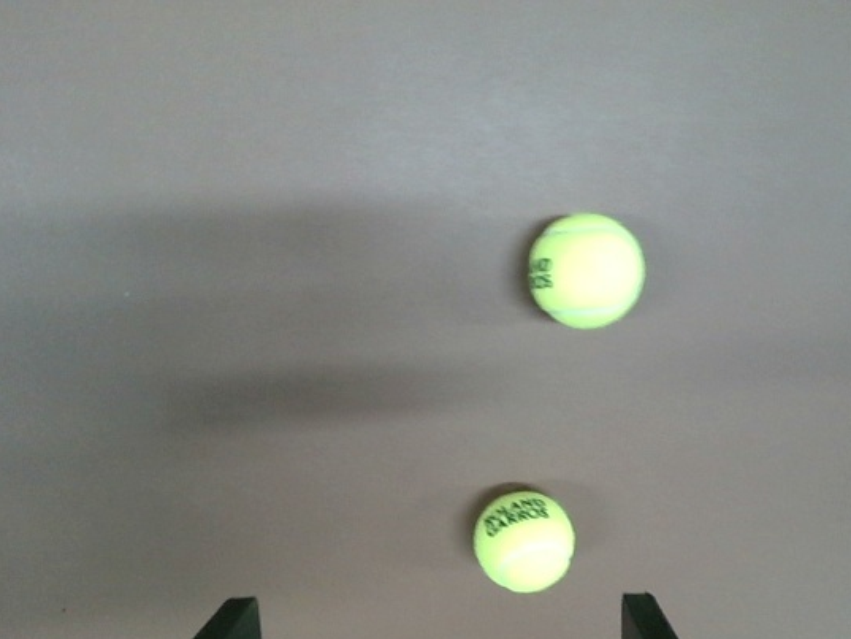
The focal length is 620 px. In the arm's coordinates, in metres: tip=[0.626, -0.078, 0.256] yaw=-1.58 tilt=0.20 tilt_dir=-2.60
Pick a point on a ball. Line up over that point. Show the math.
Ball: at (585, 262)
Where the gripper would land: (420, 363)
Gap right in the picture ≈ 0.094 m
Gap up in the picture ≈ 0.070 m
Picture right, in the arm's axes = (cos(yaw), sin(yaw)) = (cos(-1.58), sin(-1.58)) = (-0.009, -1.000)
Picture up, in the arm's axes = (-sin(yaw), cos(yaw)) = (1.000, -0.009)
Move = gap right × picture right + gap up × picture up = 0.094 × (-0.009, -1.000) + 0.070 × (1.000, -0.009) = (0.069, -0.095) m
Target = tip + move = (0.626, -0.078) + (0.069, -0.095) = (0.695, -0.173) m
Length of the move = √(0.069² + (-0.095)²) = 0.117 m
Lined up to begin with (within 0.02 m)? 0.117 ≥ 0.02, so no
